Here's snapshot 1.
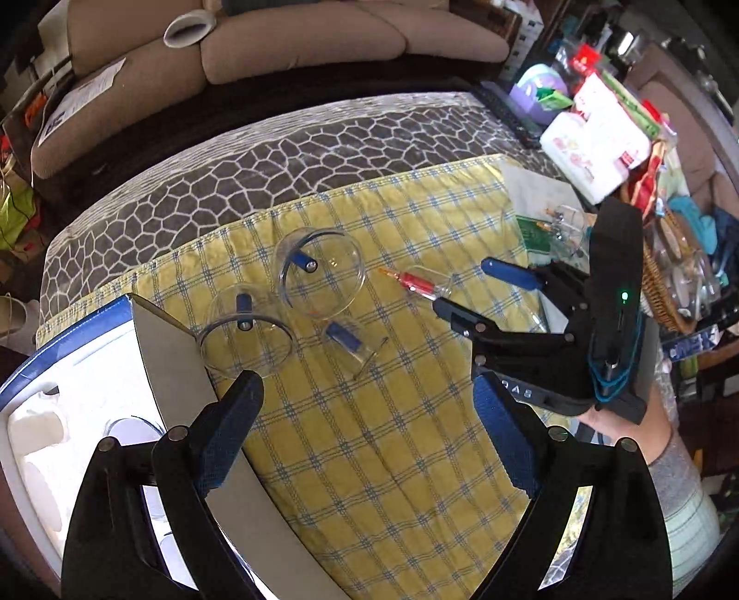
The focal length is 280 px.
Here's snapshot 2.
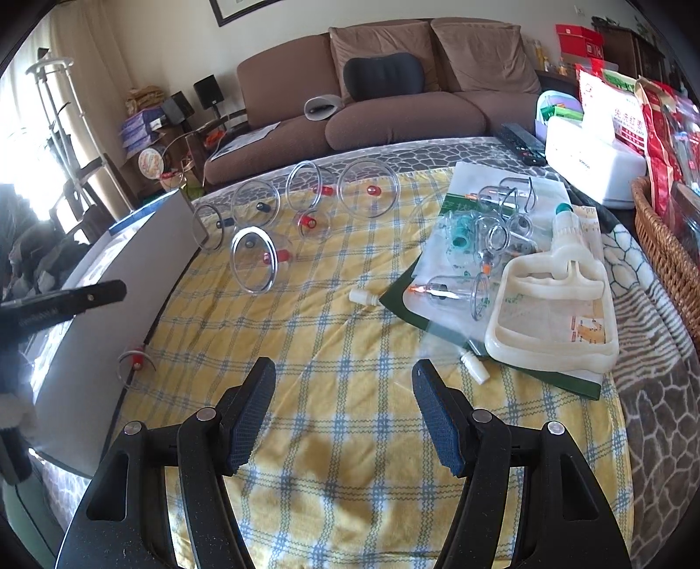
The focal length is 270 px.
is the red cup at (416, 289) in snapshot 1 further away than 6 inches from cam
Yes

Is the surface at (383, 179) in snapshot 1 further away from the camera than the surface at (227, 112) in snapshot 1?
No

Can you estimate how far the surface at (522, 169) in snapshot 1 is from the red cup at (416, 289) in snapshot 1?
About 10.9 inches, straight-line.

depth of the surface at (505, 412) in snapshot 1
Its depth is about 3.2 inches.

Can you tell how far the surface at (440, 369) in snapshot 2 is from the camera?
6.9 inches, roughly.

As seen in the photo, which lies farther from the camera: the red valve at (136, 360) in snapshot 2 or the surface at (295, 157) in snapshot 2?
the surface at (295, 157) in snapshot 2

